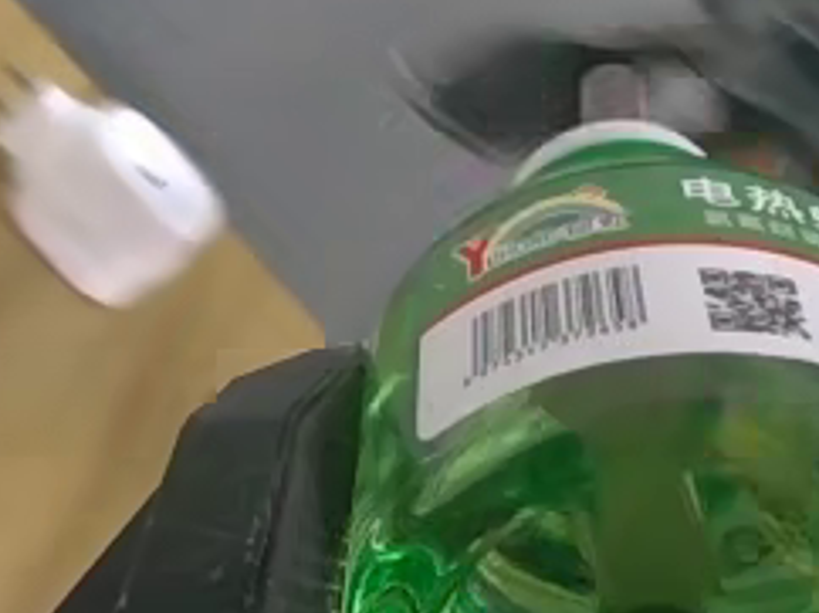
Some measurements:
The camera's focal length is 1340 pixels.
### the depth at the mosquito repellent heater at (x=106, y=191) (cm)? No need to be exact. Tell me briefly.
Looking through the camera, the mosquito repellent heater at (x=106, y=191) is about 46 centimeters away.

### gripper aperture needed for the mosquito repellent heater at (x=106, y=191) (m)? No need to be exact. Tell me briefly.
Measured across, the mosquito repellent heater at (x=106, y=191) comes to 0.09 meters.

